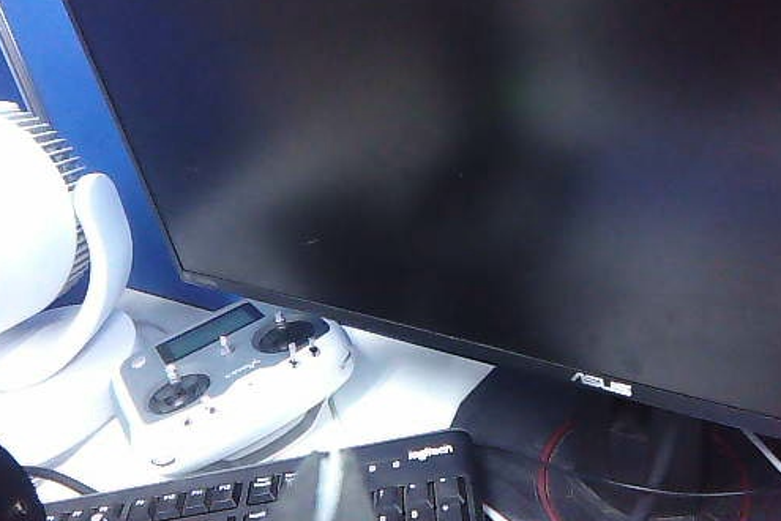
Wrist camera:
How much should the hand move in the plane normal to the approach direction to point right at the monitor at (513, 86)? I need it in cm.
right: 5.2 centimetres and down: 3.7 centimetres

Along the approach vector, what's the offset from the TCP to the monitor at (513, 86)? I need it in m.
0.203 metres

